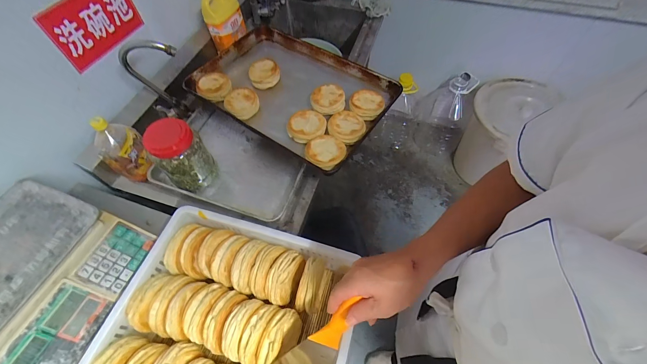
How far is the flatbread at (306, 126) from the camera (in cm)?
77.5
